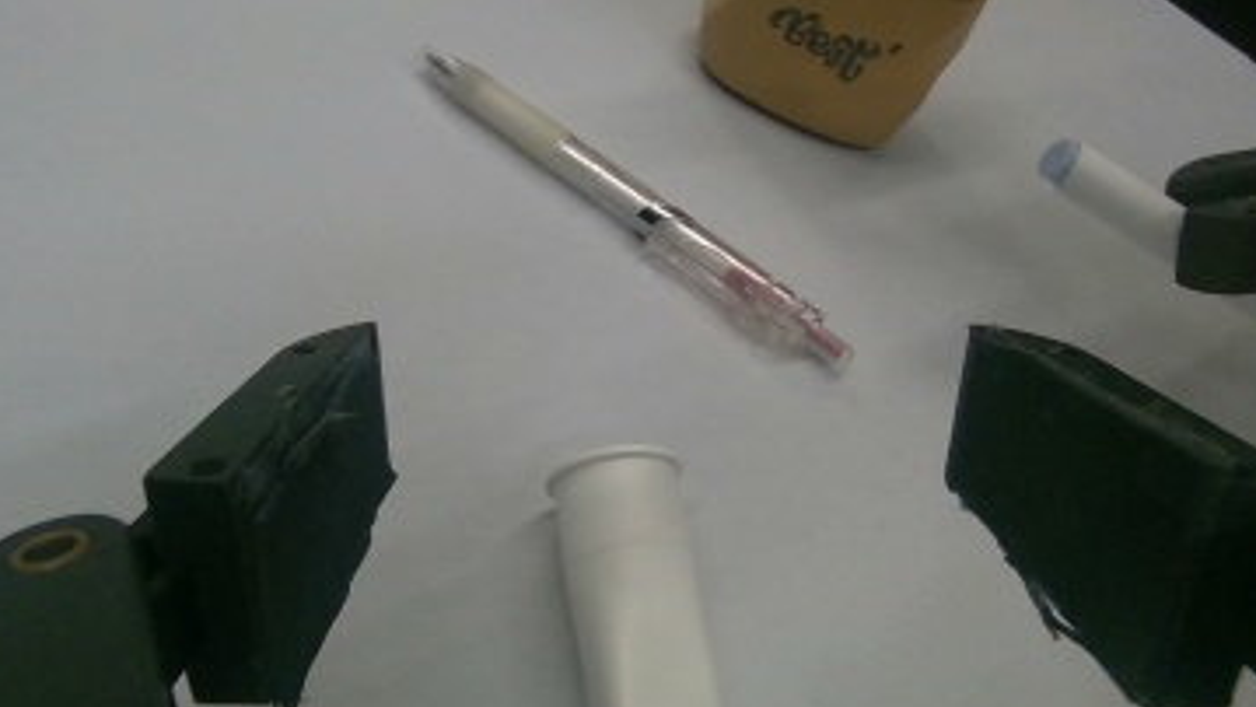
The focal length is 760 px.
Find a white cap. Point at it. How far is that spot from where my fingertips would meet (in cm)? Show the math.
Where the fingertips would meet: at (658, 370), depth: about 11.2 cm
White cap: at (638, 610), depth: about 12.6 cm
Ahead = object depth - fingertip depth = 12.6 - 11.2 = 1.4 cm
Right of the fingertips: about -0.2 cm
Down from the fingertips: about 4.0 cm
Straight-line distance = sqrt(ahead^2 + right^2 + down^2) = sqrt(1.4^2 + (-0.2)^2 + 4.0^2) = 4.2 cm
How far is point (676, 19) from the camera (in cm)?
28.5
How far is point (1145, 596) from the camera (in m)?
0.072
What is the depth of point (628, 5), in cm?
28.1
